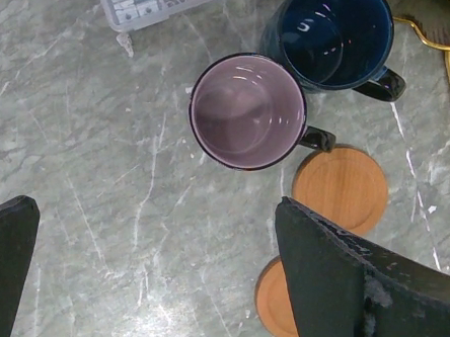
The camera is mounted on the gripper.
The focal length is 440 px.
is the mauve mug at [248, 102] farther than 40 cm from the gripper fingertips, measured straight-line? Return JSON. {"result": false}
State whether the mauve mug at [248, 102] lies to the right or left of the navy mug at [328, 31] as seen in the image. Return JSON. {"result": "left"}
Does forward motion of 20 cm put the gripper's fingertips on the far side of the point level with the navy mug at [328, 31]? Return JSON. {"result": false}
